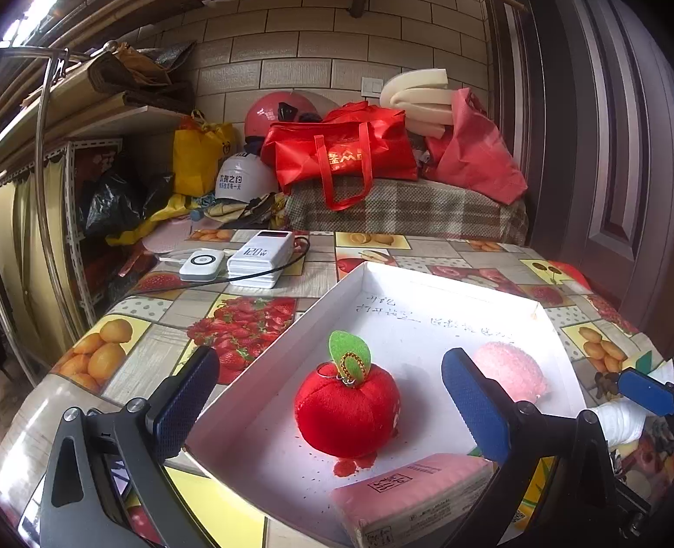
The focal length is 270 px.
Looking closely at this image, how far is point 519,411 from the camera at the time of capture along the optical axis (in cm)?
6.2

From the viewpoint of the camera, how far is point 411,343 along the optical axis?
0.261m

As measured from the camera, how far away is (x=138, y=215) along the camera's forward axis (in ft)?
2.203

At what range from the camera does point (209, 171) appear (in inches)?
29.04

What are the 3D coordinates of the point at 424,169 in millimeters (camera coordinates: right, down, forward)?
(288, -344, 801)

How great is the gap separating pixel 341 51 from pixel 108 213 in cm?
102.7

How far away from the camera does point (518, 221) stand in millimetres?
670

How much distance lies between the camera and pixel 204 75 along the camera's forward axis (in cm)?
77.6

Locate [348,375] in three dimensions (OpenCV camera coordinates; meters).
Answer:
(0.007, 0.060, 0.149)

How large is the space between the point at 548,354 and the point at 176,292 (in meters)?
0.467

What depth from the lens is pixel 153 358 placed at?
0.673 ft

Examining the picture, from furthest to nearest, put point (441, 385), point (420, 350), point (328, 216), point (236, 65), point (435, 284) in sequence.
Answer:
1. point (236, 65)
2. point (328, 216)
3. point (435, 284)
4. point (420, 350)
5. point (441, 385)

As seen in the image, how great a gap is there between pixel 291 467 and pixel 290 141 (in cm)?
69.5

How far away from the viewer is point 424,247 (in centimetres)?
55.6

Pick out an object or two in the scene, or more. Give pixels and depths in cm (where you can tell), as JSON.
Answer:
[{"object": "red plush apple", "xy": [346, 410], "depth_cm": 13.4}, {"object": "pink tissue pack", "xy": [412, 497]}, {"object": "fruit-patterned tablecloth", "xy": [243, 323], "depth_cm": 28.1}, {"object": "white tray", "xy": [264, 363], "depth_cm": 17.9}, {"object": "white power bank", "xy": [259, 258], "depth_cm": 35.5}, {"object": "pink pompom", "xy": [512, 376], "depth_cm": 16.0}]

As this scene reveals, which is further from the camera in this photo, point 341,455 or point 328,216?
point 328,216

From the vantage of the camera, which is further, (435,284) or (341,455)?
(435,284)

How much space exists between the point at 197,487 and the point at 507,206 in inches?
33.71
